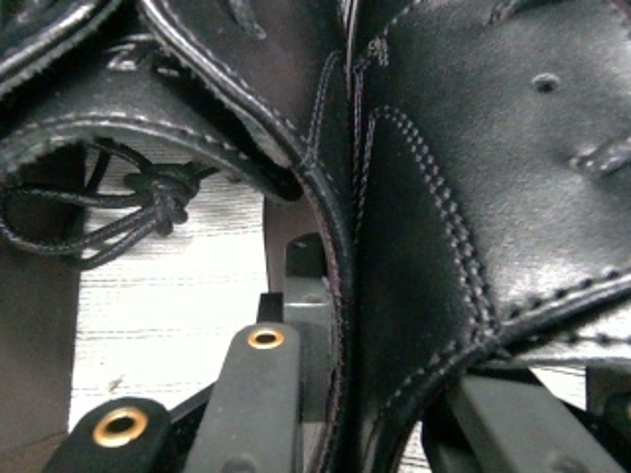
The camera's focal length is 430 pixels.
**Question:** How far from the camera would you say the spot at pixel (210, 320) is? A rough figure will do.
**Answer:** 253 mm.

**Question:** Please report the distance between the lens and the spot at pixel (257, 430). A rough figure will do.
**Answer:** 54 mm.

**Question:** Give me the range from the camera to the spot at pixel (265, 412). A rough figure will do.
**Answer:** 57 mm.

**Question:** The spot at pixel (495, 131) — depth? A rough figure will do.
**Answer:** 72 mm.

